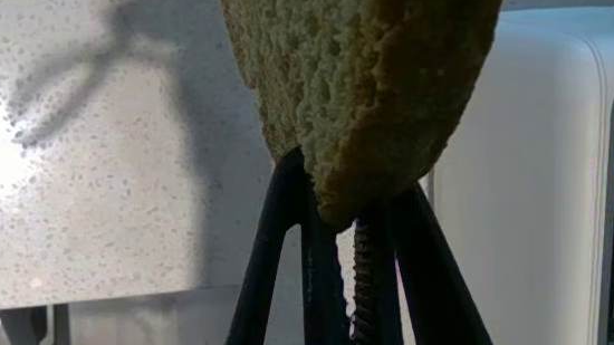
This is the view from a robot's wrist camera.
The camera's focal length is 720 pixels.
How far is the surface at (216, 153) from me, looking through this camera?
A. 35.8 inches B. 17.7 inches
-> B.
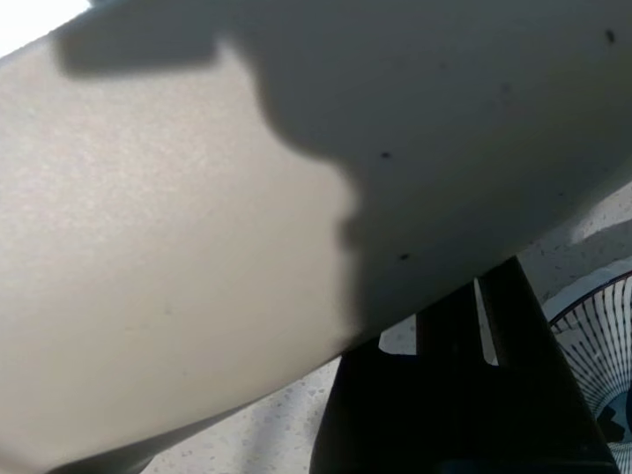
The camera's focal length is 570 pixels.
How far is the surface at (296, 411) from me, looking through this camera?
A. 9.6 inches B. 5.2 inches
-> A.
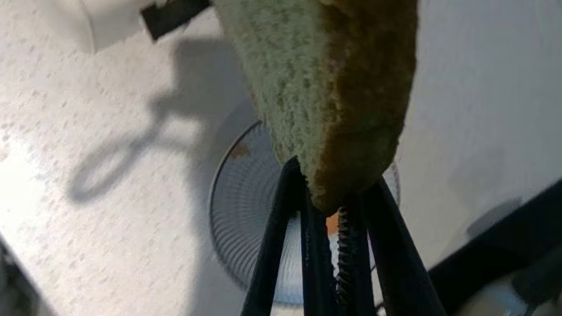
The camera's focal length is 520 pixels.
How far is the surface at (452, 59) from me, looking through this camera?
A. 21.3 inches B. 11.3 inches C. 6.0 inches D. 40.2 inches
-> A.
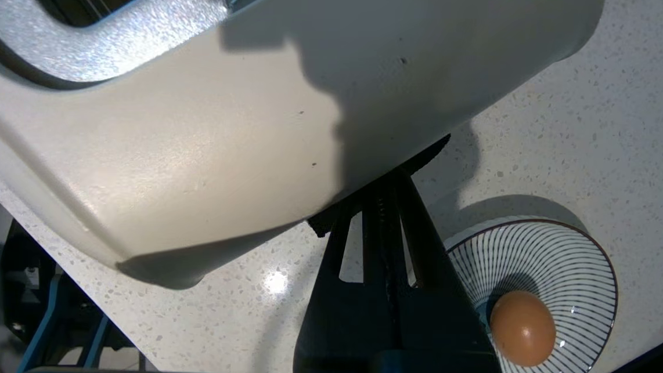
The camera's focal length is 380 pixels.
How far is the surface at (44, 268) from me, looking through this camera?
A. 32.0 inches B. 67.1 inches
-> A.
